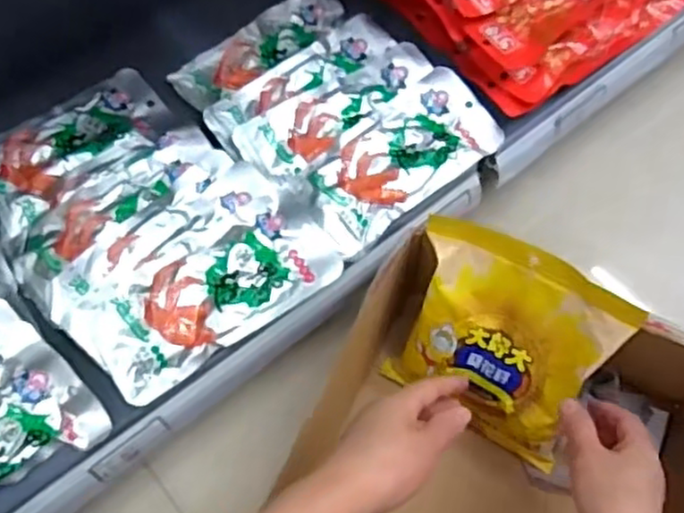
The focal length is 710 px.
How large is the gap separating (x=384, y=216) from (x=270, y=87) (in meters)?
0.165

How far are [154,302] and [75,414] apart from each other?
0.320 feet

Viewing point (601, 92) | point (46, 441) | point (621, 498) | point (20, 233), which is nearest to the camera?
point (621, 498)

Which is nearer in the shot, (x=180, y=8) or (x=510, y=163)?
(x=510, y=163)

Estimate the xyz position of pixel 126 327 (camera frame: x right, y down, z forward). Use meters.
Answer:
(-0.163, 0.054, 0.543)

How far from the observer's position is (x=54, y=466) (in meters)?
0.523

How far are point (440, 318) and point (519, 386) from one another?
8.4cm

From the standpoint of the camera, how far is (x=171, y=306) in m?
0.546

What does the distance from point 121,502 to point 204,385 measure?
0.156 metres

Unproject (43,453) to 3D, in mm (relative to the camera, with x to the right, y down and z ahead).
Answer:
(-215, 142, 520)

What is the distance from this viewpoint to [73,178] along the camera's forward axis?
0.606 m

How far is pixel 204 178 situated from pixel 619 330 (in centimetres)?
35.1

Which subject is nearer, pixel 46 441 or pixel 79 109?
pixel 46 441

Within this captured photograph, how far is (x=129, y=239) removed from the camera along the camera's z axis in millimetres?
572

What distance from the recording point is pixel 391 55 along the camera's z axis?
651 mm

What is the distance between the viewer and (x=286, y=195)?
22.69 inches

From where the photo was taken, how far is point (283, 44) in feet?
2.175

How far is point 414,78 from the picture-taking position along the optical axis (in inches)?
25.02

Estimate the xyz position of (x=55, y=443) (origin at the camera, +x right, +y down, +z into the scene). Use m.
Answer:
(-0.208, 0.136, 0.524)

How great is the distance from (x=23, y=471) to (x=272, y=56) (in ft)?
1.318

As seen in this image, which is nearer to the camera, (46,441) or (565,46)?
(46,441)

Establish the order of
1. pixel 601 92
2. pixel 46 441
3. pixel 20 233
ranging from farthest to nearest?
pixel 601 92, pixel 20 233, pixel 46 441

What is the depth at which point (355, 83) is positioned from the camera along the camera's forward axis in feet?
2.072
